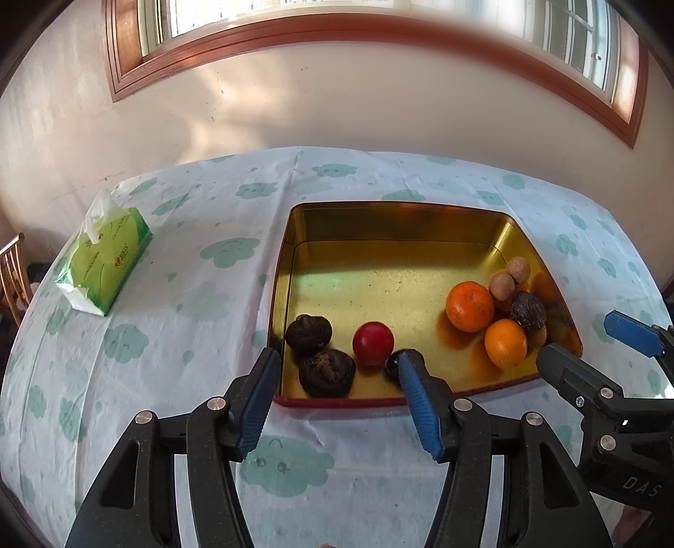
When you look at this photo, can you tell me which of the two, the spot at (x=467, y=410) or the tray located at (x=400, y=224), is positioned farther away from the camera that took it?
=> tray located at (x=400, y=224)
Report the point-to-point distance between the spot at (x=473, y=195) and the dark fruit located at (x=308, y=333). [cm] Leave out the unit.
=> 32.9
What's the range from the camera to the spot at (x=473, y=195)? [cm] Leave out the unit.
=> 34.2
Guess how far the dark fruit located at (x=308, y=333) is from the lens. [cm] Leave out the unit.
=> 17.2
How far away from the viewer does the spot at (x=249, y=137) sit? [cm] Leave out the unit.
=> 52.3
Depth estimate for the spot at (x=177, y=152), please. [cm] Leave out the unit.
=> 54.2
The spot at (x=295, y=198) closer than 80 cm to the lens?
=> Yes.
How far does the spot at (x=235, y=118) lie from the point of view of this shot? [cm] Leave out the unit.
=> 48.2
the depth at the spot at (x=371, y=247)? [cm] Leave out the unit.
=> 26.3
